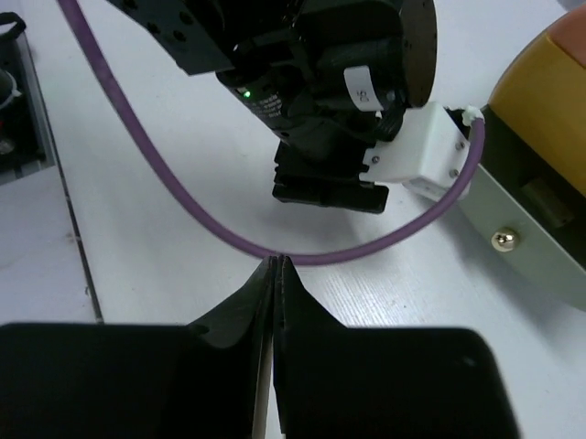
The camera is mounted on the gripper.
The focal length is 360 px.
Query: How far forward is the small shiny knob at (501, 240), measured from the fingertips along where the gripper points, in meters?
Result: 0.114 meters
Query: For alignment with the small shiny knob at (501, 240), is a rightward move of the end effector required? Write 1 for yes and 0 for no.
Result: 1
